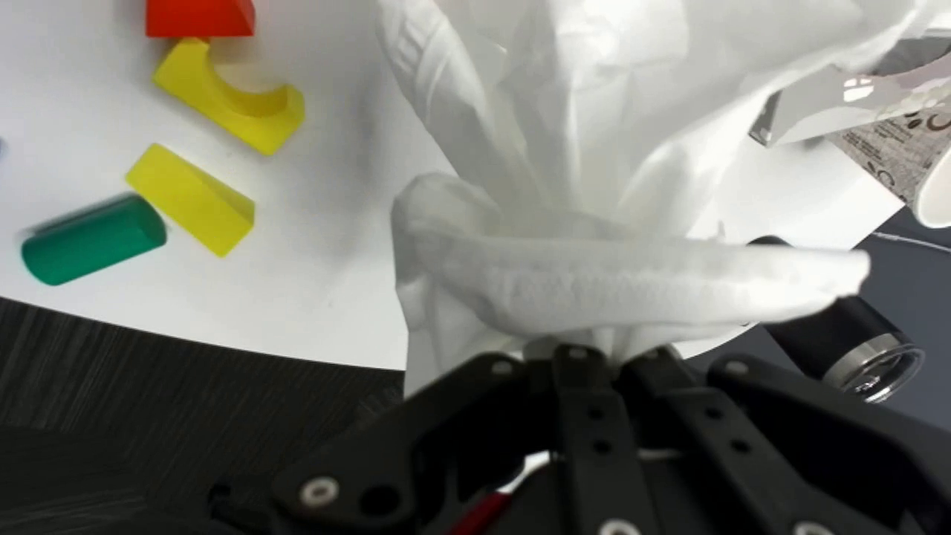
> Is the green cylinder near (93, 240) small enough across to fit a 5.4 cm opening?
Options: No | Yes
Yes
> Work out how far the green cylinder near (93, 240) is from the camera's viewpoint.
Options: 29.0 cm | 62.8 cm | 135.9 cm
29.0 cm
